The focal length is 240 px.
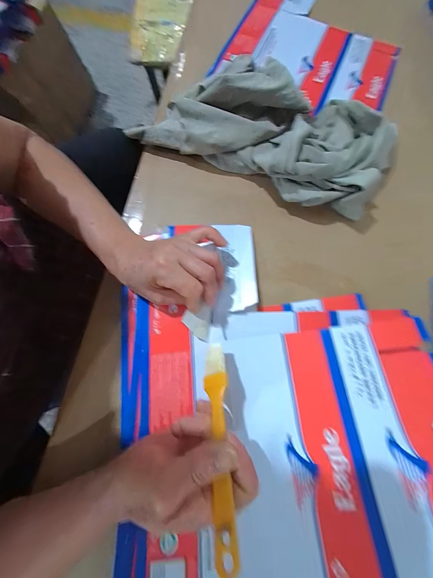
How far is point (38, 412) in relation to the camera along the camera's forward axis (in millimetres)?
419

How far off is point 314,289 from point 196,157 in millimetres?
250

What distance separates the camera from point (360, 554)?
204 mm

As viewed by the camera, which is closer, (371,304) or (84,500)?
(84,500)

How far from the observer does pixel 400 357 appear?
8.97 inches

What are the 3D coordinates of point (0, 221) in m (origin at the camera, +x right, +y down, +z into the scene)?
(-0.291, -0.099, 0.339)

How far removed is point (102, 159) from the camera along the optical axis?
1.265 ft

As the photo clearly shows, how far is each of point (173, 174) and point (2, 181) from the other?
0.684 ft

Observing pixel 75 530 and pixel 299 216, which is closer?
pixel 75 530

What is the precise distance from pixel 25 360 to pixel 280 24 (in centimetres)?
71.8

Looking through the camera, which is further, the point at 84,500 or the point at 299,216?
the point at 299,216

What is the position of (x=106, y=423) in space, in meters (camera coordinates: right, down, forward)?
(-0.111, 0.133, 0.281)

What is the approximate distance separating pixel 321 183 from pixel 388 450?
0.913ft

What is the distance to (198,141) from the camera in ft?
0.96

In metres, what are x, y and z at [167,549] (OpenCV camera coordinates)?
(-0.037, 0.214, 0.238)

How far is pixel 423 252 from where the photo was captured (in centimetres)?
28.2

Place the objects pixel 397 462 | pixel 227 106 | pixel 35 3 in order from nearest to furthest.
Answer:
1. pixel 397 462
2. pixel 227 106
3. pixel 35 3

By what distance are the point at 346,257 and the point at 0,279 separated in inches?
18.45

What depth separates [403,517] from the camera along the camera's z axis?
0.20 meters

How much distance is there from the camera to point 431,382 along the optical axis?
0.21 meters

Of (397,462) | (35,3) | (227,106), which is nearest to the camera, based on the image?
(397,462)

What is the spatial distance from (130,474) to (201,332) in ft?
0.39

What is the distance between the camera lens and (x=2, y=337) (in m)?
0.37
